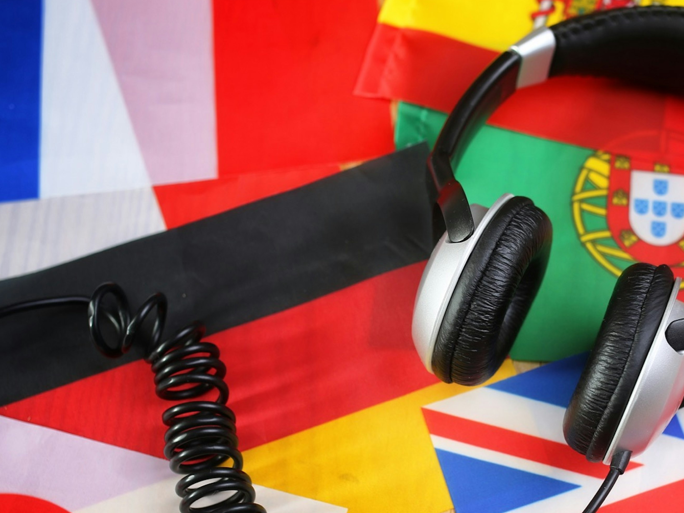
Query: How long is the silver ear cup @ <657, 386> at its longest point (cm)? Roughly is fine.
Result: Roughly 7 centimeters at its longest.
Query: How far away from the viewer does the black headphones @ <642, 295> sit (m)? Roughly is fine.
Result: The depth is 0.34 meters.
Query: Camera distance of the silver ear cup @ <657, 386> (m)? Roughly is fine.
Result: Its depth is about 0.33 meters.
